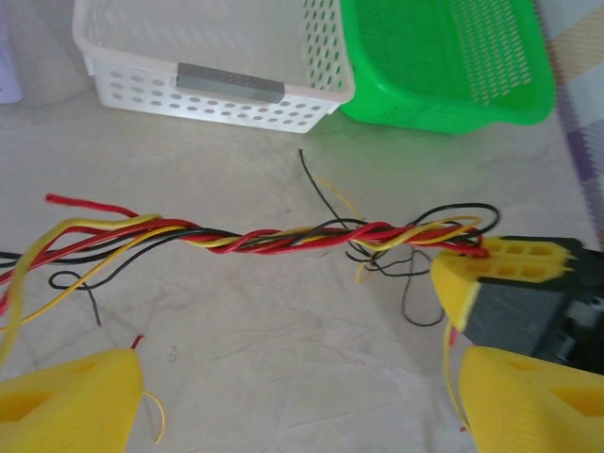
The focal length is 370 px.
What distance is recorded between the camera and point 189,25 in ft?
1.180

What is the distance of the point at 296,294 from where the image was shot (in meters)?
0.334

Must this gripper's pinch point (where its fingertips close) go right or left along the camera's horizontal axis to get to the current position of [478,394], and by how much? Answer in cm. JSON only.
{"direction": "right", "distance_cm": 4.2}

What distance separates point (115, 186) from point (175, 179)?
0.154 feet

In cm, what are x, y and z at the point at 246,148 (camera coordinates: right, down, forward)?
(-4.7, -7.5, 35.2)

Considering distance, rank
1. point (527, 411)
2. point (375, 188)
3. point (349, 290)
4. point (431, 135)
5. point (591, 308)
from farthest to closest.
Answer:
point (431, 135)
point (375, 188)
point (349, 290)
point (591, 308)
point (527, 411)

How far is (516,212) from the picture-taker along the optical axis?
481 millimetres

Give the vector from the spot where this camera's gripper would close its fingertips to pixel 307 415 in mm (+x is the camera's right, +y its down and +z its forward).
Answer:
(8, 122, 216)

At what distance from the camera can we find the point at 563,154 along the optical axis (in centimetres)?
55.9

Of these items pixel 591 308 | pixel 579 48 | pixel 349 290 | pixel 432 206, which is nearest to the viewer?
pixel 591 308

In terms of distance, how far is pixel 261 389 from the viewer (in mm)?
301

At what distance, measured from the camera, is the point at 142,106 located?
30.9cm

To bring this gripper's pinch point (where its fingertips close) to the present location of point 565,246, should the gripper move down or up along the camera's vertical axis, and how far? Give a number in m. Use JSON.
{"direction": "up", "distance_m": 0.026}

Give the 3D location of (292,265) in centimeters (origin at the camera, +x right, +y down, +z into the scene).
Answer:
(-0.4, 3.5, 33.9)

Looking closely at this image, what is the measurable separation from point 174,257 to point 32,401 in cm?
23.6

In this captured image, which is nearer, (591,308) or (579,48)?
(591,308)

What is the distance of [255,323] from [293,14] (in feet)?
1.096

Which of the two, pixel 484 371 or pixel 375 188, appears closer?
pixel 484 371

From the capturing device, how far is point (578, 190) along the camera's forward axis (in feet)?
1.803

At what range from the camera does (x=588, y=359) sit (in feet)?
0.530

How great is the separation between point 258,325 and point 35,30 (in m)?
0.308

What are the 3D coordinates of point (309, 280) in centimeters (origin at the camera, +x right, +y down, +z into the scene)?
(1.1, 4.9, 34.2)

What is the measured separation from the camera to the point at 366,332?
1.152ft

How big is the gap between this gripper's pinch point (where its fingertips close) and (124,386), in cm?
4.2

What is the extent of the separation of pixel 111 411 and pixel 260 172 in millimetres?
286

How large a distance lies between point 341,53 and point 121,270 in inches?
10.17

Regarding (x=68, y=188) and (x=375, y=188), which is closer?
(x=68, y=188)
